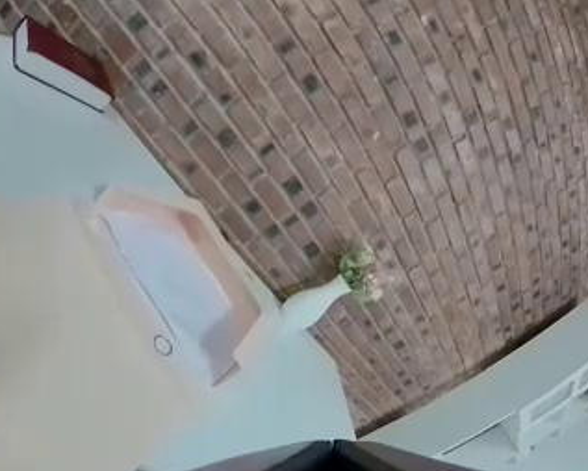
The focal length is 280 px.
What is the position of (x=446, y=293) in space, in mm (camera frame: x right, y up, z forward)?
(627, -221, 1036)

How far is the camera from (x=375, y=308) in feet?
3.379

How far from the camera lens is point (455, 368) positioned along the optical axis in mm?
1208

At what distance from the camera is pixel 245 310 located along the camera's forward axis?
23.01 inches

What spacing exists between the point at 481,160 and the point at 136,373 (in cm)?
110.5

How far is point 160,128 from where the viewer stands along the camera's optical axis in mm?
772

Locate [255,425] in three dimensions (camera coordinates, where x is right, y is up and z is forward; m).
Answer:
(-0.079, -0.332, 0.425)

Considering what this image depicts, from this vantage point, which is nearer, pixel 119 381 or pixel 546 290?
pixel 119 381

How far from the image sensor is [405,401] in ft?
4.159

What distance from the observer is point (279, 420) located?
49.2 centimetres

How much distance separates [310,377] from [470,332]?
0.884 meters

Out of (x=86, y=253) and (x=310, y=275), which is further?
(x=310, y=275)

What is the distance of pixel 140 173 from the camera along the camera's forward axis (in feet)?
2.196

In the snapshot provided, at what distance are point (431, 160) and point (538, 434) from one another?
5.859 ft

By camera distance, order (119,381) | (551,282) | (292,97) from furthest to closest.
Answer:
1. (551,282)
2. (292,97)
3. (119,381)

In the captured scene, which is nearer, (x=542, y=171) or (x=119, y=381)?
(x=119, y=381)

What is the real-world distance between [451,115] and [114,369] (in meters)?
1.040

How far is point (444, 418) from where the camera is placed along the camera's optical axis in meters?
1.108

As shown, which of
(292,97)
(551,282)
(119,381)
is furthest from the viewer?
(551,282)

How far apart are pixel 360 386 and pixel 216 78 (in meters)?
1.334

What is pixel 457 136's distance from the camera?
32.91 inches

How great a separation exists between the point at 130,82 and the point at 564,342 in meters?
2.084

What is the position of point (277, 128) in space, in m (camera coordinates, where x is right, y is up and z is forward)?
(-0.049, 0.299, 0.801)
